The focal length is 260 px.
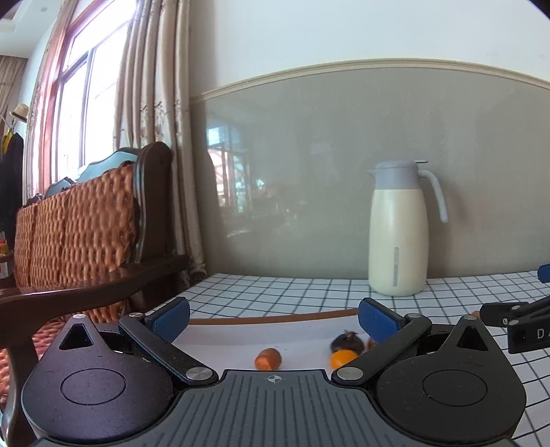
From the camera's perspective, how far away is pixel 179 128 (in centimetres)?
70.5

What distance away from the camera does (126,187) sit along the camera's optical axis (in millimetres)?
646

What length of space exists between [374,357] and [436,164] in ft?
2.113

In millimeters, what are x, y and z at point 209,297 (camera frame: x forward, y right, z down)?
(571, -151, 138)

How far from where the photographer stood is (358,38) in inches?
21.70

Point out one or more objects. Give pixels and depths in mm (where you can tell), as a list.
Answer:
- glossy grey wall panel [344,154]: 621 mm
- dark wooden bench [102,240]: 658 mm
- hat [19,112]
- tall window [85,114]

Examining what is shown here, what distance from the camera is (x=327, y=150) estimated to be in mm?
634

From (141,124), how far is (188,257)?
481 millimetres

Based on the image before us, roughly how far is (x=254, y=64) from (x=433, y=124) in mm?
554

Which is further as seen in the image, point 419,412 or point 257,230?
point 257,230

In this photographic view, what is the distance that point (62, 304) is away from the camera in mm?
338

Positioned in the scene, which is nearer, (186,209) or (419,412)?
(419,412)

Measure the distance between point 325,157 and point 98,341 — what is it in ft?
2.136

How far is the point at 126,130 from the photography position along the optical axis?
0.735 metres

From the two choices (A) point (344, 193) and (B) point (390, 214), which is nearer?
(B) point (390, 214)

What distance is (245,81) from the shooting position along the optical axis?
0.672 meters

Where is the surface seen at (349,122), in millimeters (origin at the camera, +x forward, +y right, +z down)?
(602, 191, -298)

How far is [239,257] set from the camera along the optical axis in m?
0.773
